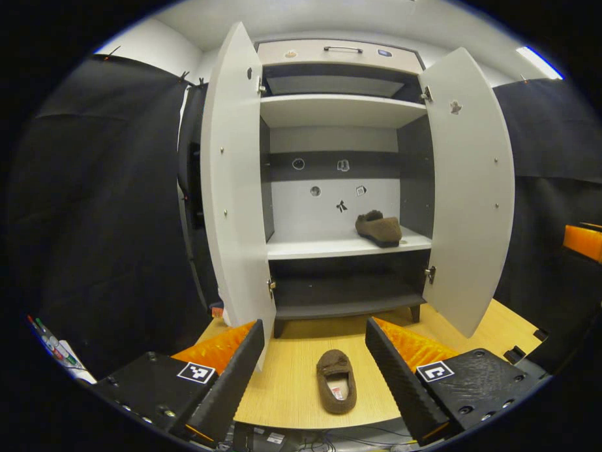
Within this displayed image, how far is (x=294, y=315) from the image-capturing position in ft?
1.73

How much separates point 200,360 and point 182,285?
3.702 feet

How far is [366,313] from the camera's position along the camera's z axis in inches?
20.20

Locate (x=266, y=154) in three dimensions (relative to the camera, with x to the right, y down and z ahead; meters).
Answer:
(-0.124, -0.281, 0.680)

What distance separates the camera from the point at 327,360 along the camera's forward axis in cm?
41.8

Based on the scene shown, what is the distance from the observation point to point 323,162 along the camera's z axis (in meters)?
0.77

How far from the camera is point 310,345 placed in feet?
1.74

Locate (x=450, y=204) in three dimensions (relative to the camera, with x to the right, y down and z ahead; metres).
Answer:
(0.368, -0.064, 0.419)

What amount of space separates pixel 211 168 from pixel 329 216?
2.023ft

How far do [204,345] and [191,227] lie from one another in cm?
114.8

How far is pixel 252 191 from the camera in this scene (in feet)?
1.40

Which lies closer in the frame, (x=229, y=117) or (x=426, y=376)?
(x=426, y=376)

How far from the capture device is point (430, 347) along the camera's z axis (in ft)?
0.27

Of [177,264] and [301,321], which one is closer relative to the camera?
[301,321]

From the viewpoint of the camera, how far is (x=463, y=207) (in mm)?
366

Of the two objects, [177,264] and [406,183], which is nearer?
[406,183]

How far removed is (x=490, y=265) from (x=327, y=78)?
76.3 centimetres

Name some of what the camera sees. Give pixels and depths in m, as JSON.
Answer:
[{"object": "counter", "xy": [336, 381], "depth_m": 0.340}, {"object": "shelf", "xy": [322, 246], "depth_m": 0.585}, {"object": "shoe cabinet", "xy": [338, 183], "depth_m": 0.788}]
